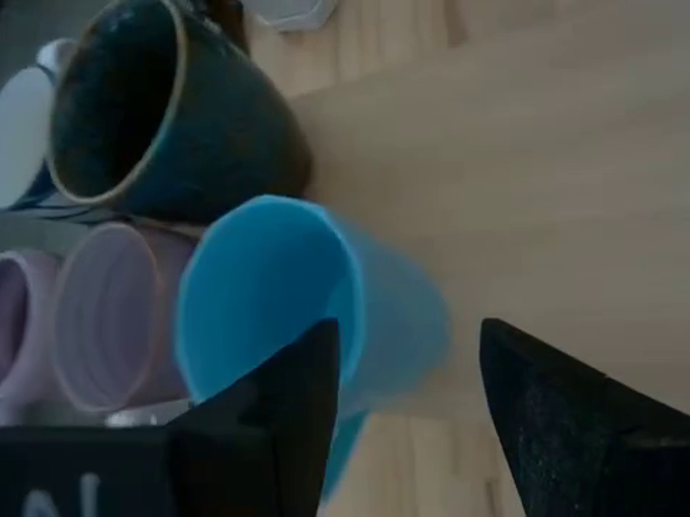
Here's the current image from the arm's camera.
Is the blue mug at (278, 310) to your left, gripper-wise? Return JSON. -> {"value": true}
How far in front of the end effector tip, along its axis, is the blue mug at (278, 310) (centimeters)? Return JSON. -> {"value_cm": 9.2}
